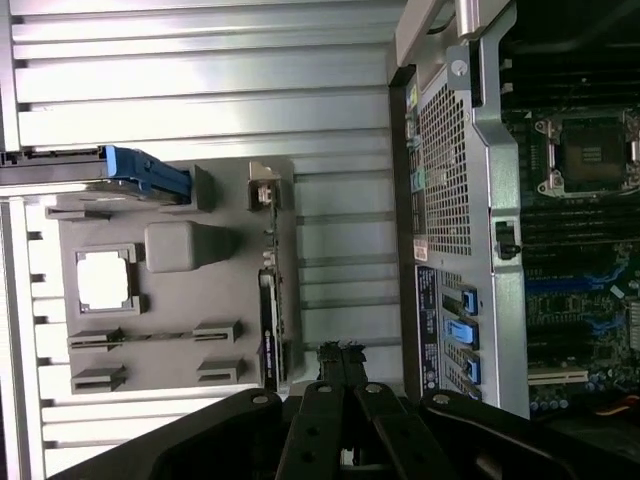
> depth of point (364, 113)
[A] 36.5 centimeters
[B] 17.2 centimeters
A
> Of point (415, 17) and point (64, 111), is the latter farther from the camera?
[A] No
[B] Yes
B
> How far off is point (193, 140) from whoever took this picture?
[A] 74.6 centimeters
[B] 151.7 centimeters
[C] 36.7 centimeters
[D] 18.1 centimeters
C
